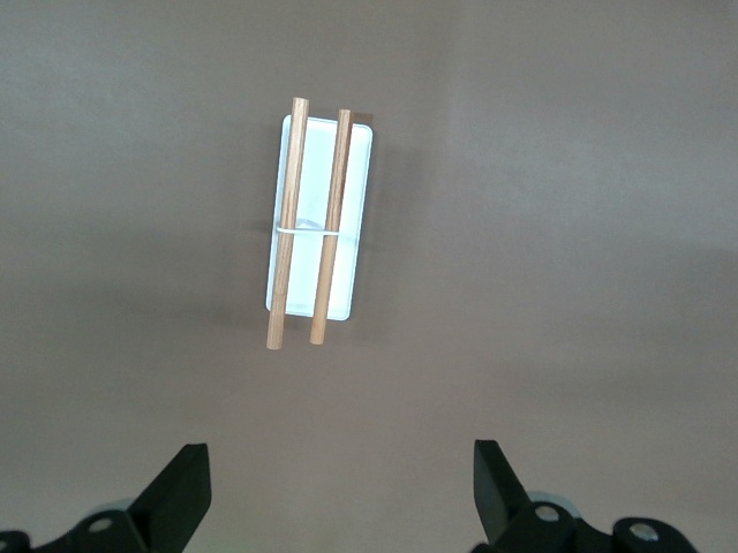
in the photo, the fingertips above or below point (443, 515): above
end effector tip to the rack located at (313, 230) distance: 301 millimeters
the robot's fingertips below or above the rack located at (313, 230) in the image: below
